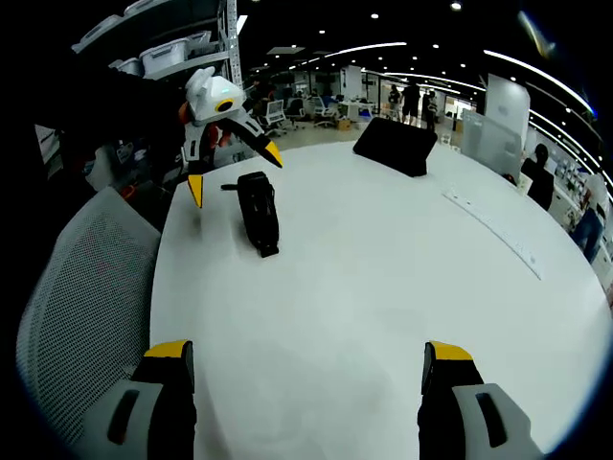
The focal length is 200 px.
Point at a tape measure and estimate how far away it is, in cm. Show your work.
Position in the image: (257, 212)
Edge pixels: (243, 223), (275, 205)
Size in the image = sqrt((275 - 243)**2 + (223 - 205)**2) = 37 px
Real size ~ 5.1 cm
Depth = focal length * real size / size in the image = 200 * 5.1 / 37 = 27.6 cm
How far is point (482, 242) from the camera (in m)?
0.238
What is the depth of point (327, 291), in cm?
20.9
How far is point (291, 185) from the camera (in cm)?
39.3
